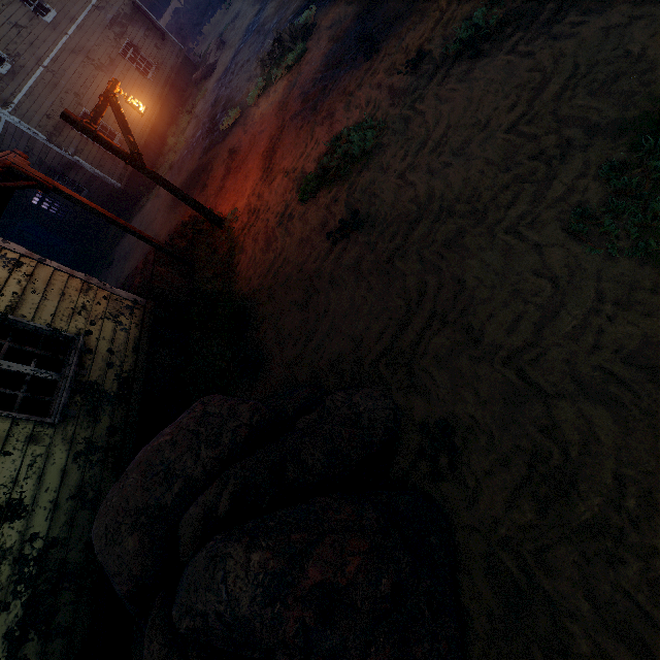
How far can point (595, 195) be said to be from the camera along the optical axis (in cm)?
295

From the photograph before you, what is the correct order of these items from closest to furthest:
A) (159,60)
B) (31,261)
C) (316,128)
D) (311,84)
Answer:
(31,261) < (316,128) < (311,84) < (159,60)

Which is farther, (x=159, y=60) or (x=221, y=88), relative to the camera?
(x=159, y=60)

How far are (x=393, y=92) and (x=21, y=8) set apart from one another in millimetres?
18235

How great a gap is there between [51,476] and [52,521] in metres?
0.49

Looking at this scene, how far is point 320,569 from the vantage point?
6.61ft

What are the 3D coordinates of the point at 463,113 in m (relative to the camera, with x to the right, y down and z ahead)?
(1.78, -2.88, 4.39)

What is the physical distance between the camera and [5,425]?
3.85 metres

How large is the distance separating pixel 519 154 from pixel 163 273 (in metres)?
6.85

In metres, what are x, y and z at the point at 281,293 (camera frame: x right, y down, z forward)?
(-0.81, -0.61, 5.49)

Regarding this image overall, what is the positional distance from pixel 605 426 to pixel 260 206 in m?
6.94

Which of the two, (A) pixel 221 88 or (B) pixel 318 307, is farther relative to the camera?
(A) pixel 221 88

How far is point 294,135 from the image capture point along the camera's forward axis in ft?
24.8

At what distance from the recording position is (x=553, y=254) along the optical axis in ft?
9.76

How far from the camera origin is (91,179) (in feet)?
48.1

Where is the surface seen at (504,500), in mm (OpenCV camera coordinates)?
(1341, 1309, 2531)

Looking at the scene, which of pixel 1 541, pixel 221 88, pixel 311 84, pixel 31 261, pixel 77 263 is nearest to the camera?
pixel 1 541

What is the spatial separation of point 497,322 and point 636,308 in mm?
954

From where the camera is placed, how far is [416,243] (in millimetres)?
4062

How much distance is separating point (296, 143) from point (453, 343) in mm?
6231

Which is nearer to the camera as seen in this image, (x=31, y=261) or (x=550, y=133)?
(x=550, y=133)

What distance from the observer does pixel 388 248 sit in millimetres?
4309

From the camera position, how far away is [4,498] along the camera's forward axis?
11.6 ft
